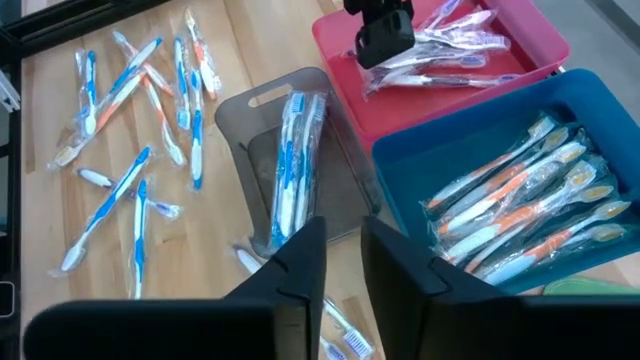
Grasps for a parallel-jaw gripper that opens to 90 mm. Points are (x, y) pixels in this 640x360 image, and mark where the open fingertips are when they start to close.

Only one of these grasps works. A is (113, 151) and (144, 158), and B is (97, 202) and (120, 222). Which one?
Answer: B

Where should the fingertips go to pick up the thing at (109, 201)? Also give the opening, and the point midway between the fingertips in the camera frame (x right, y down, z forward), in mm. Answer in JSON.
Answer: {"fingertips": [[101, 197], [129, 211]], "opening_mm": 52, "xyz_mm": [-275, 37, 437]}

